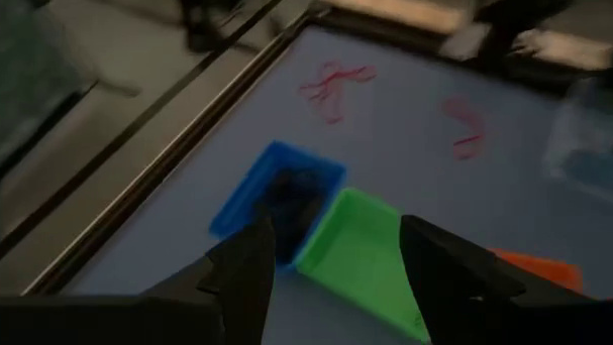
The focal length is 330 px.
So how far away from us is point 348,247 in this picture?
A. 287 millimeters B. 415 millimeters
B. 415 millimeters
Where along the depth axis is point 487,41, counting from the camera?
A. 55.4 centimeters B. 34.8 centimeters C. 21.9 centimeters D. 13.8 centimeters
A. 55.4 centimeters
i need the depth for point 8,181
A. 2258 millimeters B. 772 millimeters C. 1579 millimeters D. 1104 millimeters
C. 1579 millimeters
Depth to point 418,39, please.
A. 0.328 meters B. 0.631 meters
B. 0.631 meters
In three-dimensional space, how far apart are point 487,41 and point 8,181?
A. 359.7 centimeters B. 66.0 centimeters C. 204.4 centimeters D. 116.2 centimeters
C. 204.4 centimeters
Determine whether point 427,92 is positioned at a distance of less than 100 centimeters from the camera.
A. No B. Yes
B. Yes
